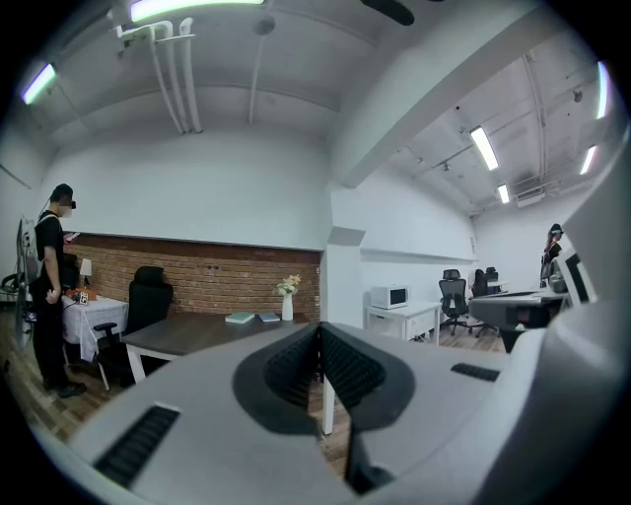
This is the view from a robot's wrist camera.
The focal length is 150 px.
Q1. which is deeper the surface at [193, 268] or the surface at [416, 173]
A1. the surface at [416, 173]

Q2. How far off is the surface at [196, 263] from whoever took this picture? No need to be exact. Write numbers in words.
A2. one hundred eighteen centimetres

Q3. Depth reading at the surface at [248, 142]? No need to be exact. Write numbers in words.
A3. one hundred forty centimetres

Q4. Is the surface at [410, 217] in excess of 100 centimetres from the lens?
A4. yes

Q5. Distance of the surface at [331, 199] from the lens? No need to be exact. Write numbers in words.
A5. one hundred forty-three centimetres

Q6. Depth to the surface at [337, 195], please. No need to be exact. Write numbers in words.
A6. one hundred forty-six centimetres

